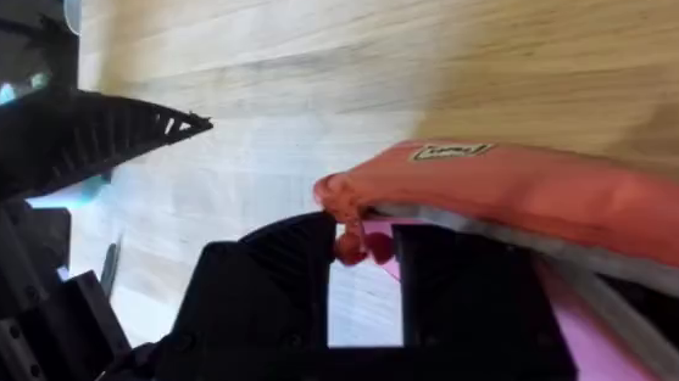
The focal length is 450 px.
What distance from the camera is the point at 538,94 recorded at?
0.221m

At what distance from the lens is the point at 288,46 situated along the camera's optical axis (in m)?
0.342

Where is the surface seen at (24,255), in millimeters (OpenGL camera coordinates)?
(-143, -30, -211)

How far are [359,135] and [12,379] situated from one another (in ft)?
0.713

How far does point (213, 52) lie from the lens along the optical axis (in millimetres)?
405

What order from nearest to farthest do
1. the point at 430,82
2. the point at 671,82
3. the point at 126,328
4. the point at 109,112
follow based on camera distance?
the point at 671,82 < the point at 109,112 < the point at 430,82 < the point at 126,328

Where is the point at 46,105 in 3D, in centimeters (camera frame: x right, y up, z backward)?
(-13.3, 3.9, -20.9)

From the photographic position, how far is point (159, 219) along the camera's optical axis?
0.462m

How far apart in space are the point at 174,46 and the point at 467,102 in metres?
0.323

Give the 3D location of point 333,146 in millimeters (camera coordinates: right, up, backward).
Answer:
(-4, 31, -311)

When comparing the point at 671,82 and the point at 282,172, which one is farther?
the point at 282,172

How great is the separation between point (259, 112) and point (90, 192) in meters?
0.301

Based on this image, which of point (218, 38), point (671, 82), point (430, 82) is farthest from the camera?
point (218, 38)

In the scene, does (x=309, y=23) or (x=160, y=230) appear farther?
(x=160, y=230)

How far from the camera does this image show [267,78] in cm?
35.7

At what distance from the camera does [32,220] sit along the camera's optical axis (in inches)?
8.82

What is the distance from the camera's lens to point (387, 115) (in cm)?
28.1

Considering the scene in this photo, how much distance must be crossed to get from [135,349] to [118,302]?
11.91 inches

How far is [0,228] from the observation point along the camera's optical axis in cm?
20.5

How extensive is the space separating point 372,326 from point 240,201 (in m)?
0.158

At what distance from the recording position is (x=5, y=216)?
8.20 inches

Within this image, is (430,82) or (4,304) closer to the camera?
(4,304)
